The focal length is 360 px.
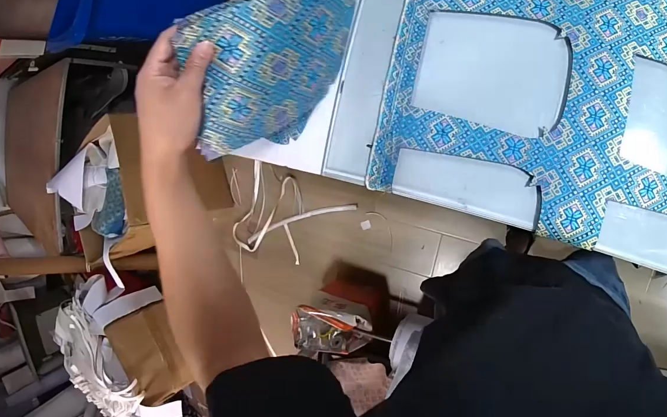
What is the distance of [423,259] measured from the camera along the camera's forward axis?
1453 millimetres

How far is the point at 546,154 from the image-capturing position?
1.380 ft

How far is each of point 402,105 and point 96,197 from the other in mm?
1952

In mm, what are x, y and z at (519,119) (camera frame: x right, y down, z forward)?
(249, -128, 439)

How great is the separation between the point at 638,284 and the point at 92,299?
2.728m

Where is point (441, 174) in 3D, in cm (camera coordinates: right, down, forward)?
(15.4, -5.1, 50.5)

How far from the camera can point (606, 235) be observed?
0.391m

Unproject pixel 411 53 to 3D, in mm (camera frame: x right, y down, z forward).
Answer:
(106, -232, 494)

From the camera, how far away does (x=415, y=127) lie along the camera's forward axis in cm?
50.3

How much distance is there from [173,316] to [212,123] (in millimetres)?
208

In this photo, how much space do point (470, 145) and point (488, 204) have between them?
0.288 feet

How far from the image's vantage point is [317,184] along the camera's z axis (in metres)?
1.641

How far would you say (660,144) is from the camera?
0.339 meters

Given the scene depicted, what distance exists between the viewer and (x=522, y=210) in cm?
45.5

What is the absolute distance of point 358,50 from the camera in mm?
538

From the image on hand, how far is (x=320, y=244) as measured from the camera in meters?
1.654

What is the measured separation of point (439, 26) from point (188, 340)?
52.3cm

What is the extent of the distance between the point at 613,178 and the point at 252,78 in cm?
47.2
